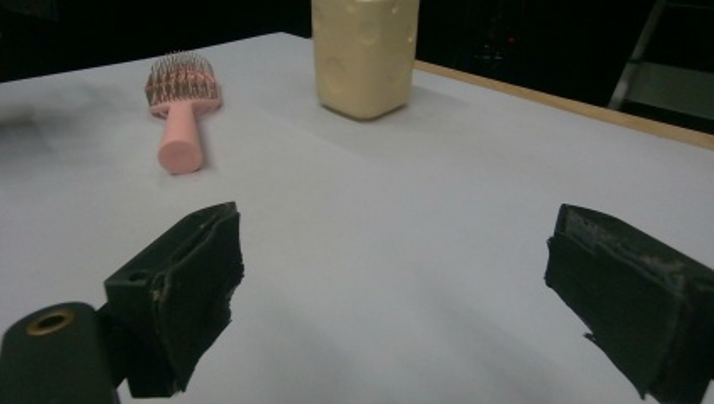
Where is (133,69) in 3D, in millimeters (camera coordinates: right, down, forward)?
(-303, -179, 495)

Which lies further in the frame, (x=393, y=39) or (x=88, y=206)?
(x=393, y=39)

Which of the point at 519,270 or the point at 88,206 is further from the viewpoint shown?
the point at 88,206

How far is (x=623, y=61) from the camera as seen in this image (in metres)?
1.381

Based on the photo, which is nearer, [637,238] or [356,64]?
[637,238]

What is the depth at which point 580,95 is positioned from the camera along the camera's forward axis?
1.506m

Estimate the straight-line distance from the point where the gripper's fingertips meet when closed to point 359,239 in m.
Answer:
0.117

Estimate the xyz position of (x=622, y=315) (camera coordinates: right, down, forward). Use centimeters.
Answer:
(4.9, 2.1, 6.6)

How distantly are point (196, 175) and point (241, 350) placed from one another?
16.4 centimetres

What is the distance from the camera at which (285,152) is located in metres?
0.316

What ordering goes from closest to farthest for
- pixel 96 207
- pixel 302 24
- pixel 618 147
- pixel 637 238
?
1. pixel 637 238
2. pixel 96 207
3. pixel 618 147
4. pixel 302 24

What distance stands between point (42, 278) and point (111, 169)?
0.117m

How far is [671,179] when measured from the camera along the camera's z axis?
284 mm

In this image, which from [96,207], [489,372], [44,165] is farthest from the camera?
[44,165]

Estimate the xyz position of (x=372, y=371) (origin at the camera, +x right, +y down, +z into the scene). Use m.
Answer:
(0.007, 0.075, 0.160)

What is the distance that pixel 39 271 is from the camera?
206 millimetres

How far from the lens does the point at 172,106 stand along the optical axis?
341 millimetres

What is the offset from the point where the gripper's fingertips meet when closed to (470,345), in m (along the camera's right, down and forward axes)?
(0.044, 0.061, 0.058)

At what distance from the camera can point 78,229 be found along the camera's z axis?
0.768 ft

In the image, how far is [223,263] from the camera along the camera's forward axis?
0.277 feet

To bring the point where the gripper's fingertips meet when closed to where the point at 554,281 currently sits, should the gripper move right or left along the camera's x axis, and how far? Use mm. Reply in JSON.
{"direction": "right", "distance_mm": 38}

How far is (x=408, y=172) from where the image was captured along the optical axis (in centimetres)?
29.1

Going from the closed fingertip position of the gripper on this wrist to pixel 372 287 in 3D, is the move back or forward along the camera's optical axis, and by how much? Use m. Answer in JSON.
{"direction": "forward", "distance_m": 0.086}

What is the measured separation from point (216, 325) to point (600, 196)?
281mm

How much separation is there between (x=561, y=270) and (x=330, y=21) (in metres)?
0.305

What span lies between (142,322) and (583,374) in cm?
17.5

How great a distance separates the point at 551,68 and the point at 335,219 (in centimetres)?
174.8
